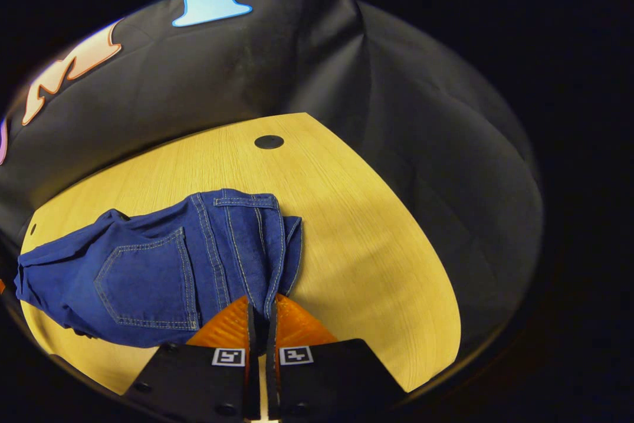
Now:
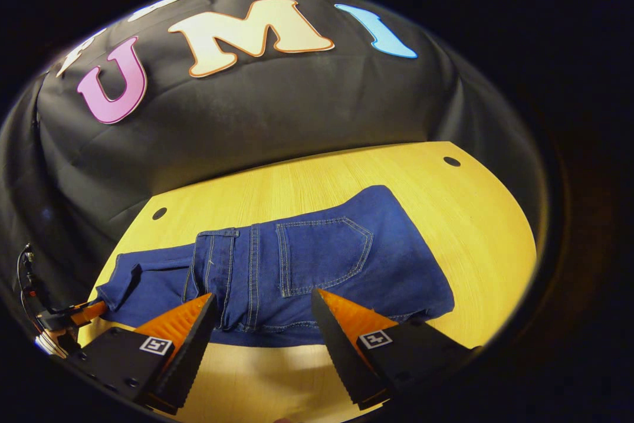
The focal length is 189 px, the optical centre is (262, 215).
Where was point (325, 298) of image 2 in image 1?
moved
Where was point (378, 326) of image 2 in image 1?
on the gripper
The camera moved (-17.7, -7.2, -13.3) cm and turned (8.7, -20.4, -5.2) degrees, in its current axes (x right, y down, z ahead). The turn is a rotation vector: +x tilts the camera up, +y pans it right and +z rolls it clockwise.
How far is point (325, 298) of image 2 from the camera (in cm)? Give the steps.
Same point in image 1: it moved, so can't triangulate
Estimated depth ≈ 12.3 cm
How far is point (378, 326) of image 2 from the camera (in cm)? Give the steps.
Same point in image 1: it moves with the camera, so can't triangulate
Estimated depth ≈ 7.4 cm
